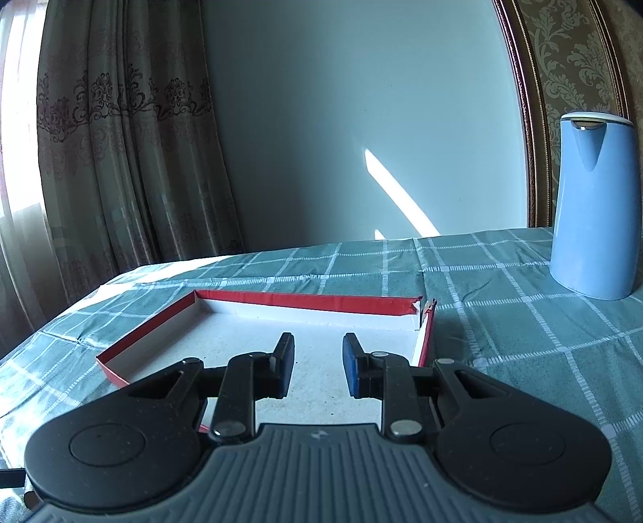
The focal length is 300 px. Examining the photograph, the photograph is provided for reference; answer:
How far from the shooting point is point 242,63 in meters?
1.074

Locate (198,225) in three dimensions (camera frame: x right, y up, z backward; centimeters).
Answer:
(-52.0, 18.4, -123.3)

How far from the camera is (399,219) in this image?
1055 mm

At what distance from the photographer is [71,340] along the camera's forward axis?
1.236ft

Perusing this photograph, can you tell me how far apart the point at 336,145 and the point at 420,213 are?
394 mm

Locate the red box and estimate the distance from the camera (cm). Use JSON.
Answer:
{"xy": [257, 300], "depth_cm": 36.9}

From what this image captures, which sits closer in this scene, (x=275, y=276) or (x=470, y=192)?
(x=275, y=276)

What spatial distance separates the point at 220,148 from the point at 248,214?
1.135 feet

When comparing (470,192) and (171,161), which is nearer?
(470,192)

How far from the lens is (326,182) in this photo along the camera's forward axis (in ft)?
3.717

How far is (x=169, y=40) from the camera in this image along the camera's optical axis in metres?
0.928

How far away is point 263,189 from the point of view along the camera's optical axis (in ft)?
4.161

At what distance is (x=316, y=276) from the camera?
1.511 feet

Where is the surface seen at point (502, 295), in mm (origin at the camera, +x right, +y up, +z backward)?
(228, -34, -321)

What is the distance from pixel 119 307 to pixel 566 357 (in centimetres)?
66.2

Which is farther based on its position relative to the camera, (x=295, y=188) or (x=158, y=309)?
(x=295, y=188)

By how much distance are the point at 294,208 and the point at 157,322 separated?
95.0 centimetres

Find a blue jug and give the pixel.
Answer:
(593, 209)

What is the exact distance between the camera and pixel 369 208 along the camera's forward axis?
43.11 inches
